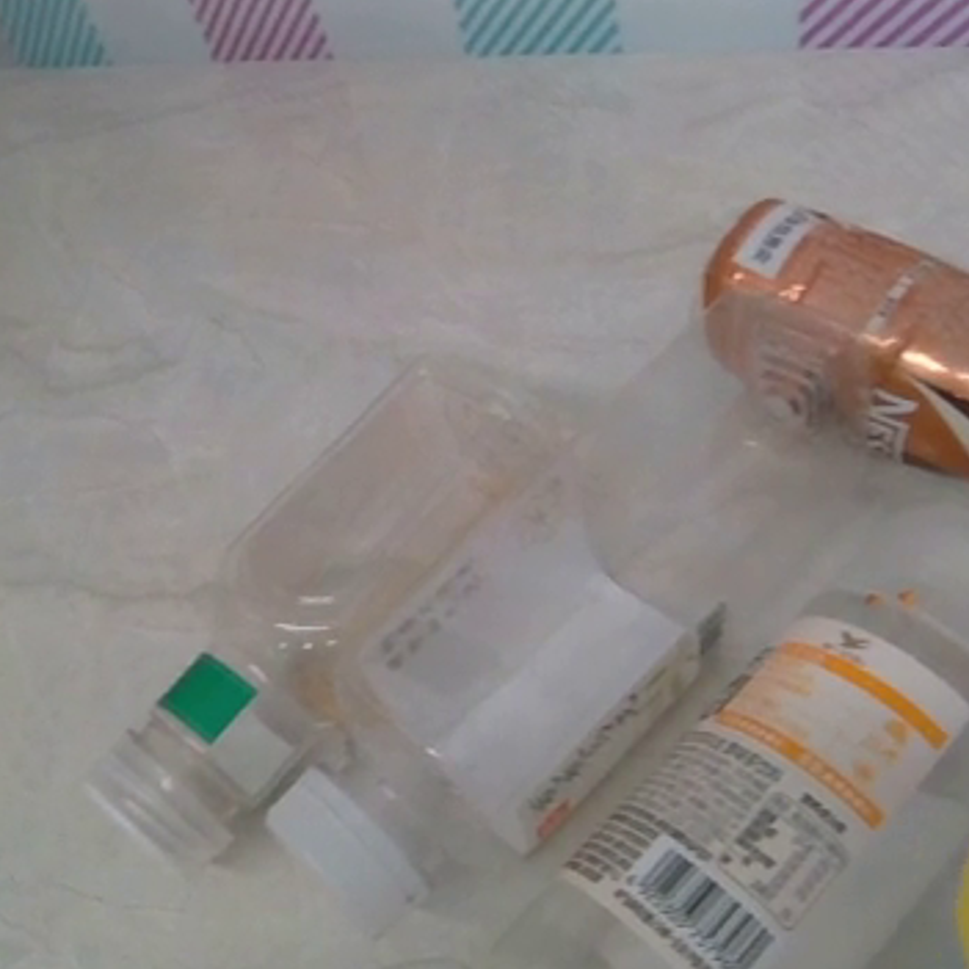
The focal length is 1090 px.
Prompt: If a person looks straight into the lens, is the orange-labelled bottle @ (826, 801) on their left side relative to the green tag @ (208, 697)?
Response: yes

Prompt: A tight bounding box around the green tag @ (208, 697) must grow to also include the orange-labelled bottle @ (826, 801). Which side edge has to be pushed outward, the left or right one?
Response: right

Prompt: Ranked by vertical place in the image, with rank 1 nearest the top edge, which of the orange-labelled bottle @ (826, 801) or the brown bottle @ (937, 357) has the lower-numbered rank?
Response: the brown bottle

